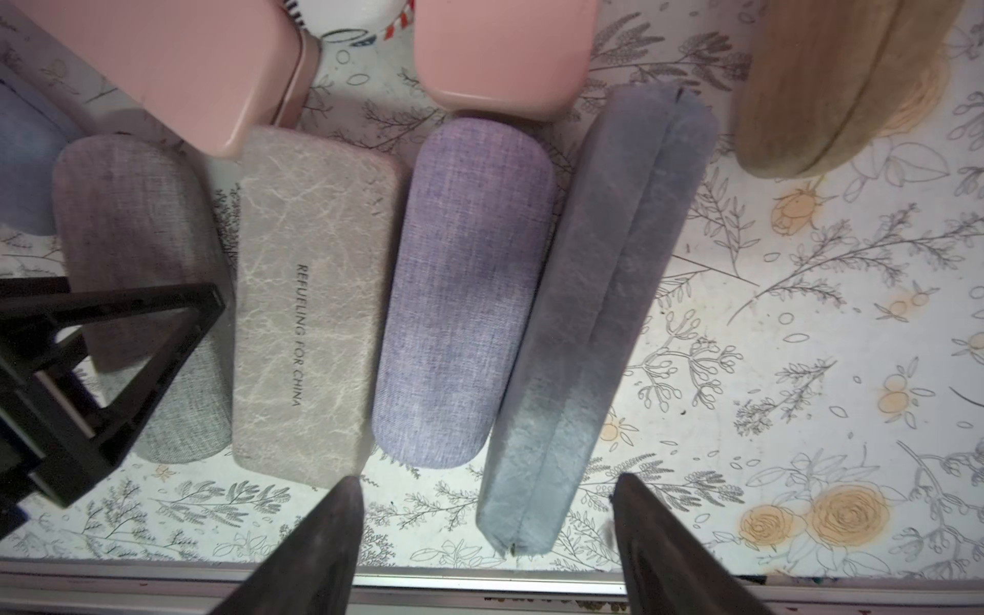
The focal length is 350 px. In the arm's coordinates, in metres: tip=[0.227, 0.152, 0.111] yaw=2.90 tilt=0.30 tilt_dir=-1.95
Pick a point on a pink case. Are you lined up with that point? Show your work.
Pink case: pixel (500, 54)
Spot straight below the gripper: (483, 395)
Gap right in the picture ≈ 0.008 m
Gap up in the picture ≈ 0.136 m
Picture right, in the arm's axes = (cos(yaw), sin(yaw)) = (cos(2.90), sin(2.90)) = (-0.971, 0.239)
Picture up, in the arm's axes = (-sin(yaw), cos(yaw)) = (-0.239, -0.971)
Move = gap right × picture right + gap up × picture up = 0.008 × (-0.971, 0.239) + 0.136 × (-0.239, -0.971) = (-0.040, -0.130) m
New position = tip + move = (0.227, 0.152) + (-0.040, -0.130) = (0.187, 0.022) m
Distance to move = √((-0.040)² + (-0.130)²) = 0.136 m
Lined up (within 0.02 m)? 0.136 ≥ 0.02, so no
